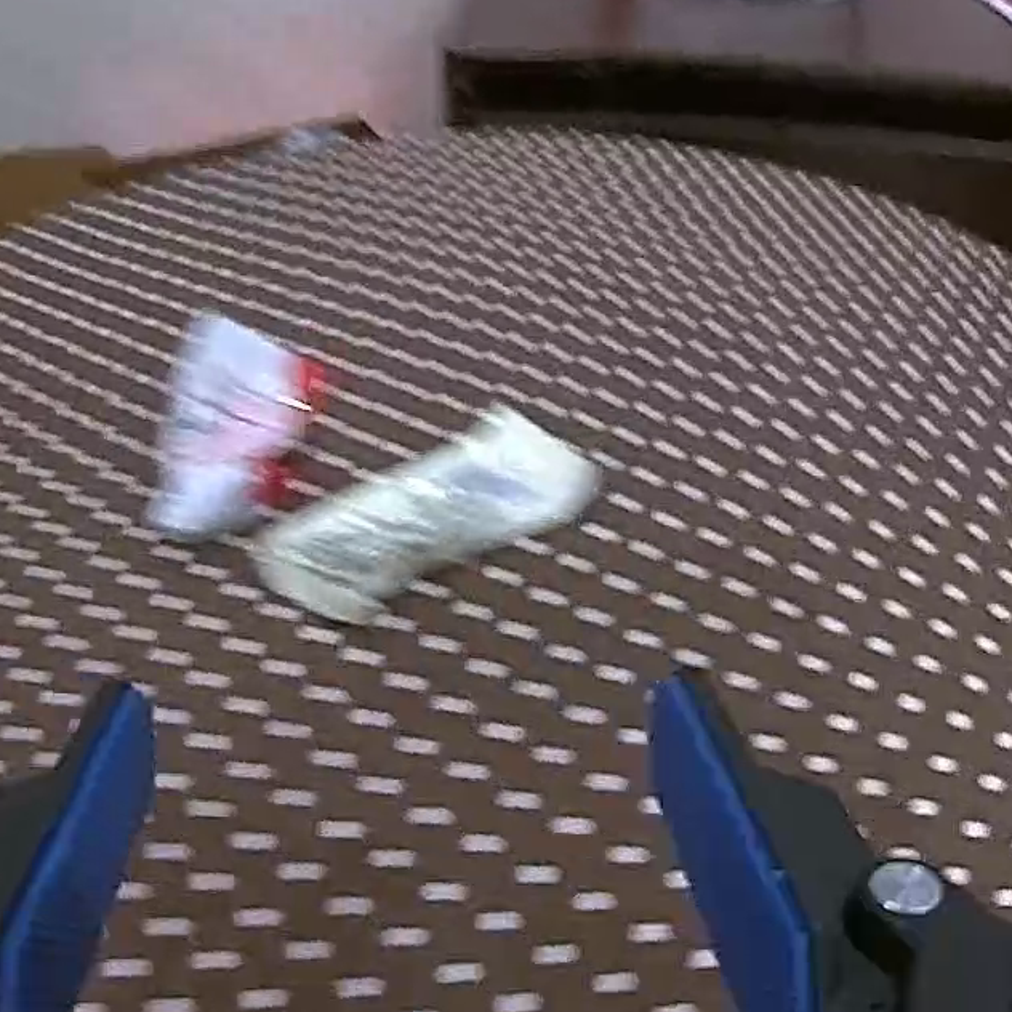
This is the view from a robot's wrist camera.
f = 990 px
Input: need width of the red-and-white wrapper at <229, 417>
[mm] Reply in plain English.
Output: To fit around the red-and-white wrapper at <229, 417>, the fingers should spread 35 mm.
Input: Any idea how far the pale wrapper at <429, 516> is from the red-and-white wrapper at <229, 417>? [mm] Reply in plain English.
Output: The distance of the pale wrapper at <429, 516> from the red-and-white wrapper at <229, 417> is about 59 mm.
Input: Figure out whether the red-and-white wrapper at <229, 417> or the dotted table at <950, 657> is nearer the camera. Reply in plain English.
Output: In the depth comparison of the dotted table at <950, 657> and the red-and-white wrapper at <229, 417>, the closer one is the dotted table.
